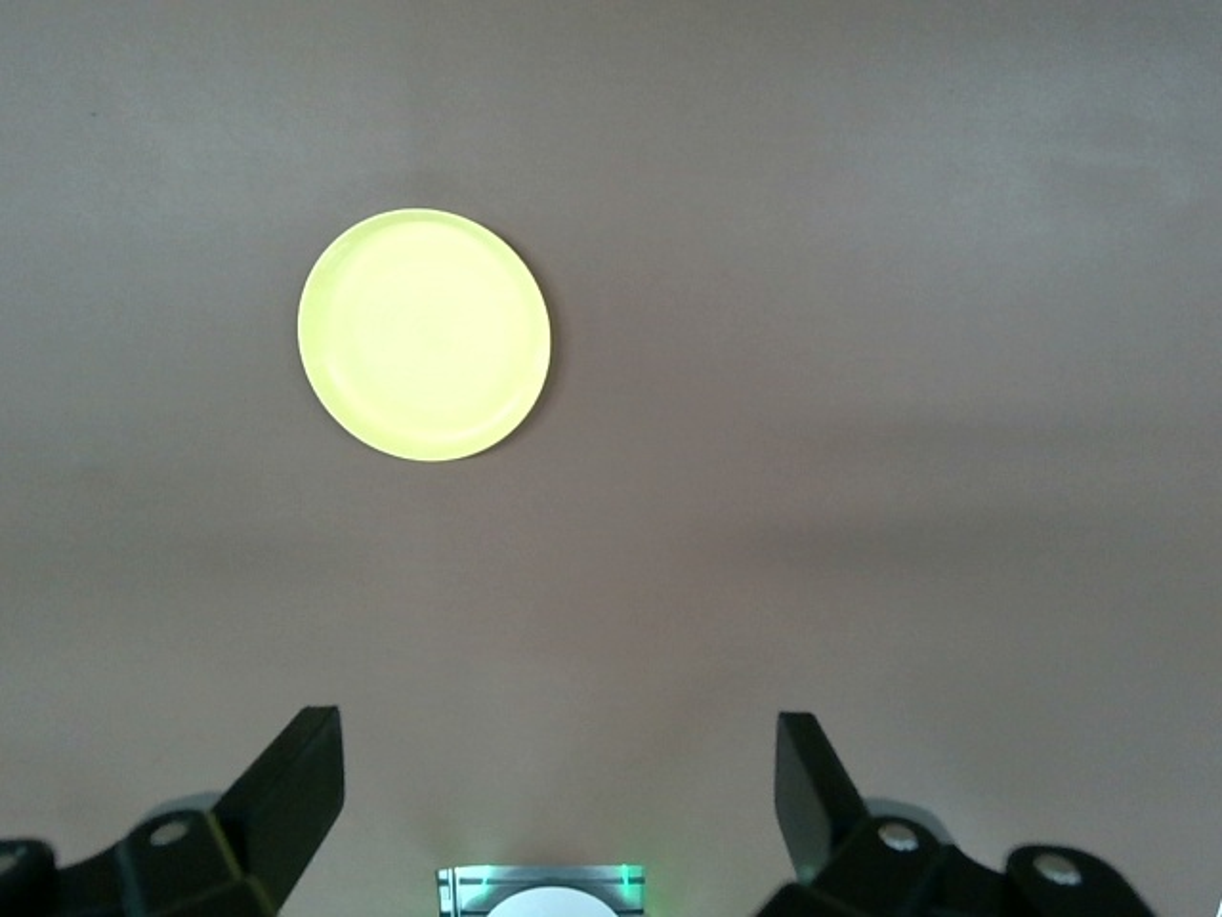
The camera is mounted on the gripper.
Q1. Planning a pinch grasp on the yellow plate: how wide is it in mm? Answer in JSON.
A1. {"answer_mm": 184}

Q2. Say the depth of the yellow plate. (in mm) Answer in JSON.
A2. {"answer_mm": 555}

